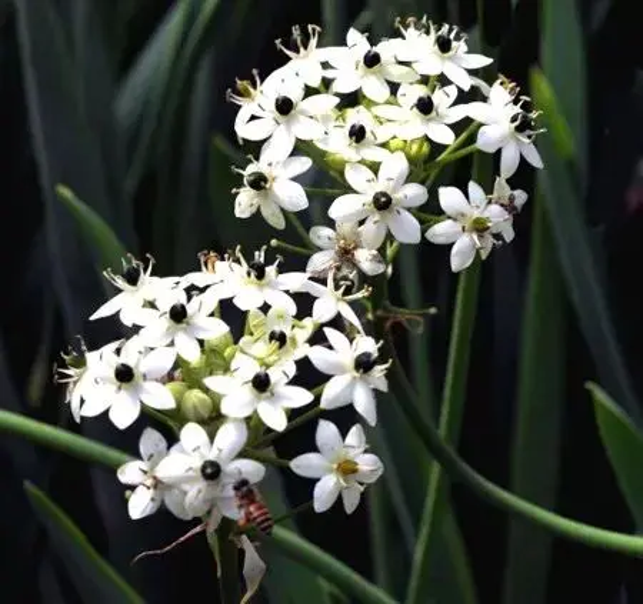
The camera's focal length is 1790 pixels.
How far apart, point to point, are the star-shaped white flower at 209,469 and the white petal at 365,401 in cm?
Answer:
~4.4 cm
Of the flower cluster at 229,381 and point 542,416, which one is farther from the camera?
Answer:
point 542,416
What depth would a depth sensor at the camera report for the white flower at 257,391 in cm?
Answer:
~36.4 cm
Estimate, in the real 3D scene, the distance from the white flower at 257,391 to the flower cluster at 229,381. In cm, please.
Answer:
~0.7 cm
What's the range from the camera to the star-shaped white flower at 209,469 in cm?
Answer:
~35.1 cm
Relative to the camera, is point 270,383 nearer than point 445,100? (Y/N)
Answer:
Y
